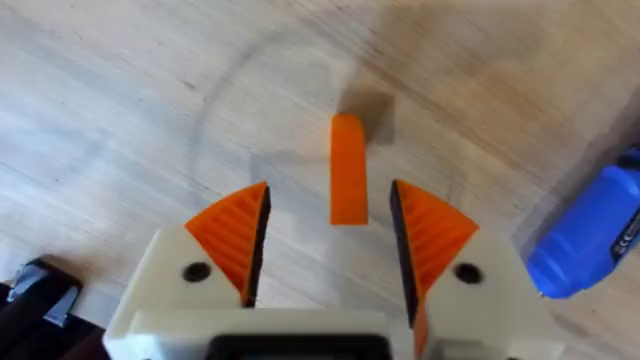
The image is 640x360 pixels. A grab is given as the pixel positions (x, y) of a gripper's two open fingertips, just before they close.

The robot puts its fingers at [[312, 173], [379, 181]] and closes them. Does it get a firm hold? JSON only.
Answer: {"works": true}

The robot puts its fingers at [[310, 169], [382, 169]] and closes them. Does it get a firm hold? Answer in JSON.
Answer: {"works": true}

